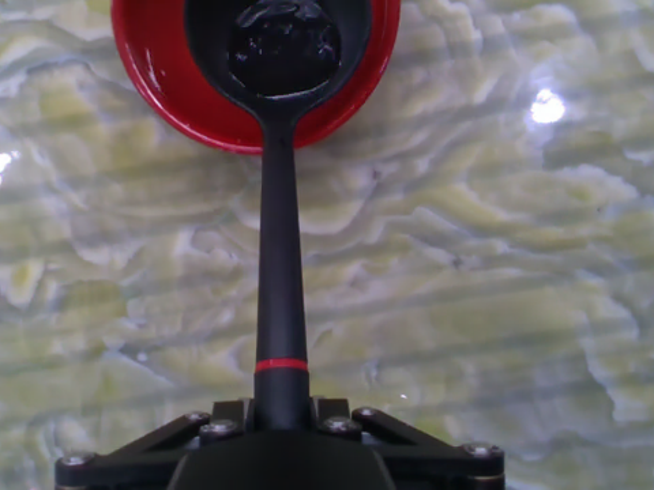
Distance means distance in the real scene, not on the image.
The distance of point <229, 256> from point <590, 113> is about 256 mm.
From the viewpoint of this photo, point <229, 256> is 422 mm away.
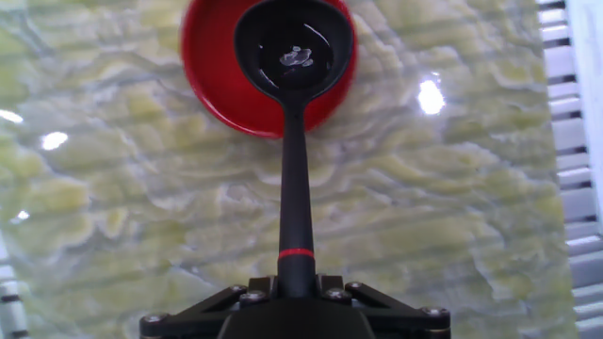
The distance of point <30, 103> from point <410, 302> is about 456 mm.
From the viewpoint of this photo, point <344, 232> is 470 mm away.
